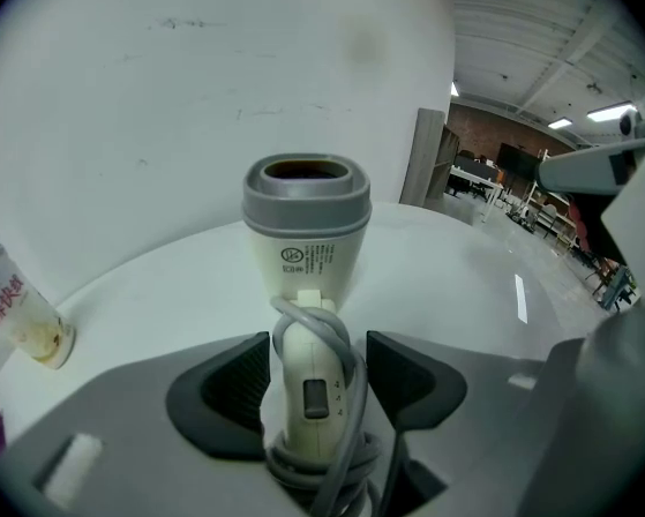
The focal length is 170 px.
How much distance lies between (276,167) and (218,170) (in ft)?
0.749

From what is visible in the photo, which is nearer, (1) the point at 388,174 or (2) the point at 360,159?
(2) the point at 360,159

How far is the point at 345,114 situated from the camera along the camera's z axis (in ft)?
1.200

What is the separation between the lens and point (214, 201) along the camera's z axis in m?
0.258

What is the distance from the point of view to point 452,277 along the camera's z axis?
206mm

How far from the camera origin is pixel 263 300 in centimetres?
17.2

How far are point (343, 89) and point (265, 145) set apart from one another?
0.847 feet

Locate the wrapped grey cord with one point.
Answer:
(349, 425)

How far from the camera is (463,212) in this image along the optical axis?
47.54 inches

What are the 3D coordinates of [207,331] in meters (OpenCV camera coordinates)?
(-0.108, 0.070, 0.140)

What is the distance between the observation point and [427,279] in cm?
20.2

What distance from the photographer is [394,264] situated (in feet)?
0.721

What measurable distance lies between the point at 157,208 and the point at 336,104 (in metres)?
0.428

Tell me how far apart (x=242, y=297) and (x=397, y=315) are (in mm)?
161

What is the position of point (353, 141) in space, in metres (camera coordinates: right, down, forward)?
(0.092, -0.336, 0.438)

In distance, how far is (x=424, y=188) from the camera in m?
0.844

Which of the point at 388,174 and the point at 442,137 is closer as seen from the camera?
the point at 388,174

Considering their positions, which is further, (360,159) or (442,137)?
(442,137)
